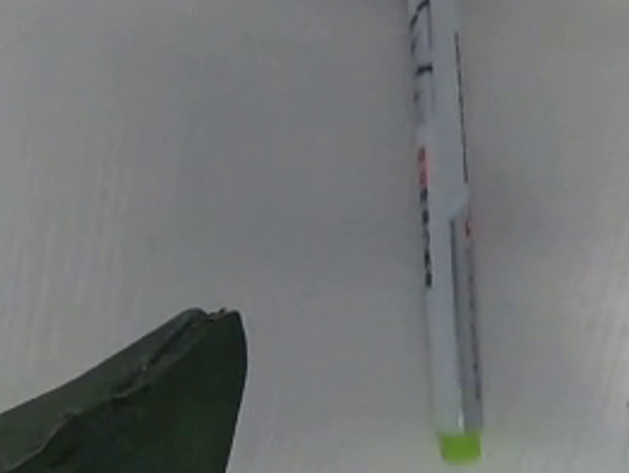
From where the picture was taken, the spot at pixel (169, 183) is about 0.207 m away.
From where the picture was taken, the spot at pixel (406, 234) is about 0.202 m away.
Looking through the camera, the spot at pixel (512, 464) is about 0.205 m away.
